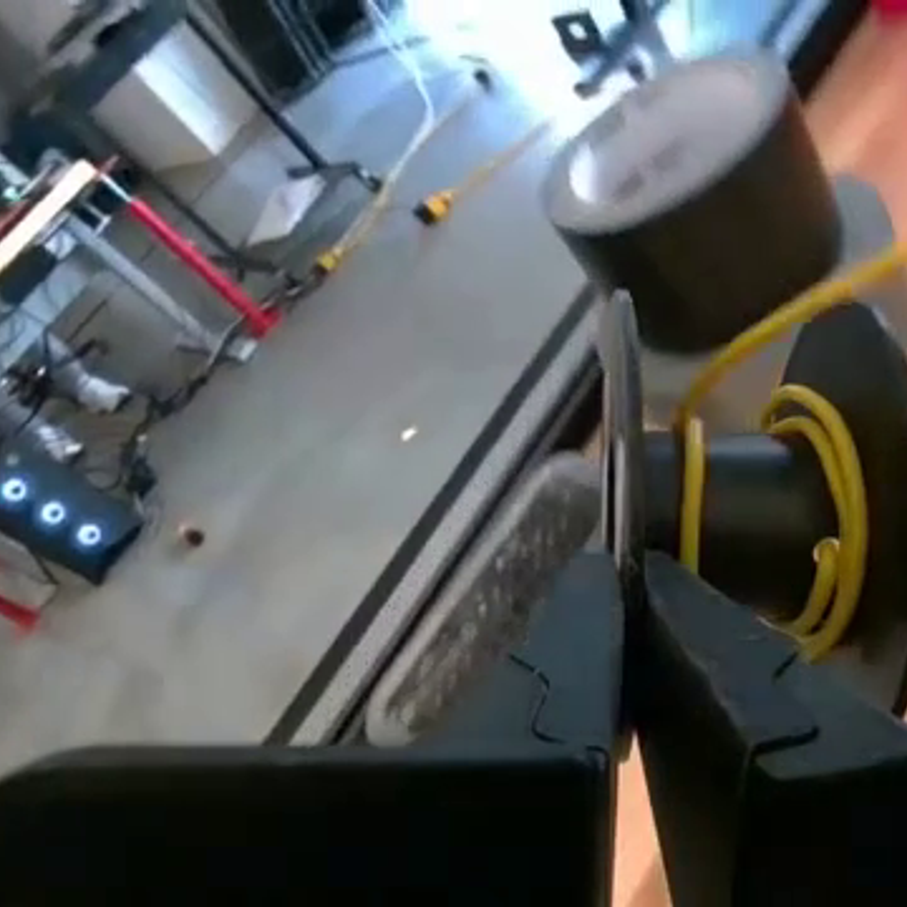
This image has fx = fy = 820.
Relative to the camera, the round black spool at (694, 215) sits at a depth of 29.3 centimeters.
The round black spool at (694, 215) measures 9.7 centimeters across.
